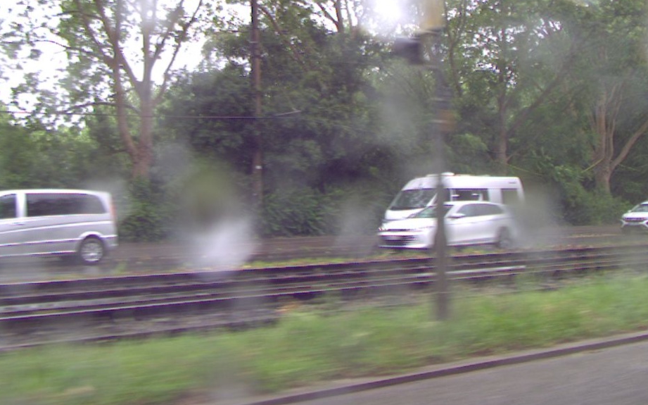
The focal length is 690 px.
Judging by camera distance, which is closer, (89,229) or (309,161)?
(89,229)

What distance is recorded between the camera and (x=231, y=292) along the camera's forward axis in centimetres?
875

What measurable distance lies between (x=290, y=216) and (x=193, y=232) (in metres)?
4.43

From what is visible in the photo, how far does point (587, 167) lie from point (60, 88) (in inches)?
1249

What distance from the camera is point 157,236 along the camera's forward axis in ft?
80.1

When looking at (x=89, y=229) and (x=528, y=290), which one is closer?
(x=528, y=290)

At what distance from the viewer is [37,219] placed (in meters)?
16.3

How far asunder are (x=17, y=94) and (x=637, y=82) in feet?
126

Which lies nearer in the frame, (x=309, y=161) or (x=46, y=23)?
(x=46, y=23)

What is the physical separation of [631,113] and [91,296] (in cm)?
4677

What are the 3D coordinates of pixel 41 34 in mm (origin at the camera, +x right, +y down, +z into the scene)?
(-11244, -6411, 26499)

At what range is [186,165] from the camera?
89.4ft

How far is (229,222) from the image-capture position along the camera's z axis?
2663cm

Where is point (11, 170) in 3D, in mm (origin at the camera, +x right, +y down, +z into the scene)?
(-10472, -1041, 22289)

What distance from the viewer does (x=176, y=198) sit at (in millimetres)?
25855

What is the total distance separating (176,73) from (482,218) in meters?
13.8

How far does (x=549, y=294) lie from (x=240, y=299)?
3.65 m

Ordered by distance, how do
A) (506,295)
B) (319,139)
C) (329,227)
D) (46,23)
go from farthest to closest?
(319,139)
(329,227)
(46,23)
(506,295)

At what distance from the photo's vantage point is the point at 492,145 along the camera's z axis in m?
39.7

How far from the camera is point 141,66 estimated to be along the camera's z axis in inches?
1031

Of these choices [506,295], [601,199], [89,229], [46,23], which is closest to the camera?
[506,295]

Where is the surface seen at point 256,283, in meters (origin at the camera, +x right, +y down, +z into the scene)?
(-0.96, 1.09, 9.69)

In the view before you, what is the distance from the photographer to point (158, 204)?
25.0 m
